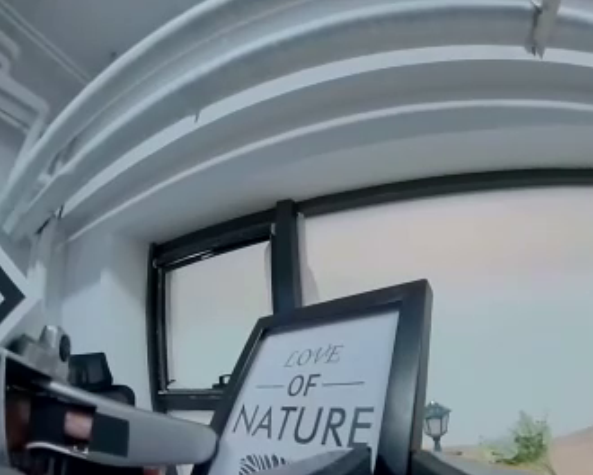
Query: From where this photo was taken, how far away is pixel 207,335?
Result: The photo places pixel 207,335 at a depth of 4.6 ft.
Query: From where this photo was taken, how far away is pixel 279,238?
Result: The photo places pixel 279,238 at a depth of 4.3 ft.
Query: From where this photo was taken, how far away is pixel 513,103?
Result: The photo places pixel 513,103 at a depth of 2.7 ft.
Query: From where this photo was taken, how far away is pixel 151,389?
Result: The photo places pixel 151,389 at a depth of 4.5 ft.
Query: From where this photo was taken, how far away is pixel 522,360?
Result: The photo places pixel 522,360 at a depth of 2.4 ft.
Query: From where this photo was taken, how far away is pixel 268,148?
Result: The photo places pixel 268,148 at a depth of 3.9 ft.
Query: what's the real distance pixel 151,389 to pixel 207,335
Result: The straight-line distance between pixel 151,389 and pixel 207,335 is 1.6 ft.
